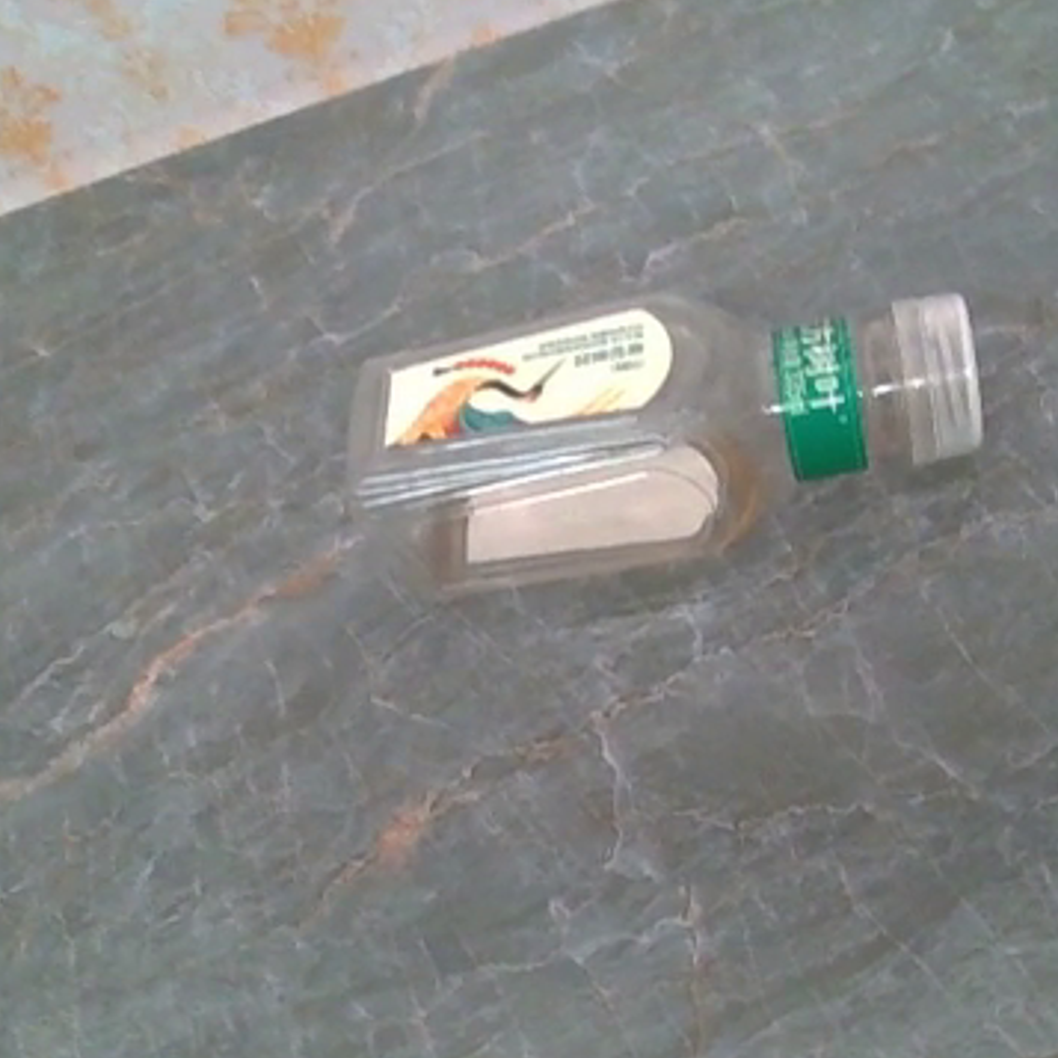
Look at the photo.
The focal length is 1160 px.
Between the larger white-capped bottle @ column 609, row 440 and the white label @ column 603, row 366, the one that would be longer end to end is the larger white-capped bottle.
The estimated distance from the white label @ column 603, row 366 to the larger white-capped bottle @ column 609, row 440 is 0.021 m.
The physical width of the larger white-capped bottle @ column 609, row 440 comes out to 0.067 m.
The estimated depth of the larger white-capped bottle @ column 609, row 440 from the camera is 0.284 m.
